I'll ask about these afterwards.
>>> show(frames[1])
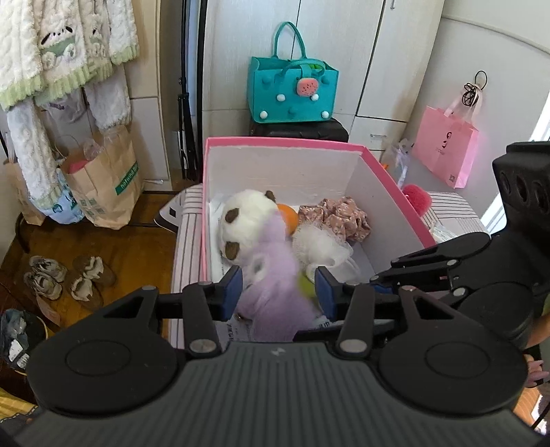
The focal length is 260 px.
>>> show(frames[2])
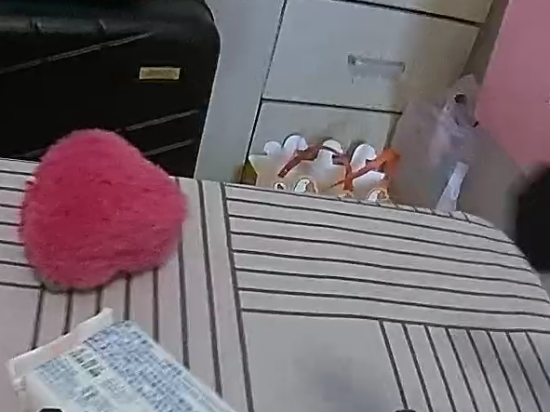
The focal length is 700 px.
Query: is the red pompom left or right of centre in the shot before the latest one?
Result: Right.
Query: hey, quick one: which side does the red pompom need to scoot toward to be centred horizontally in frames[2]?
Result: Right.
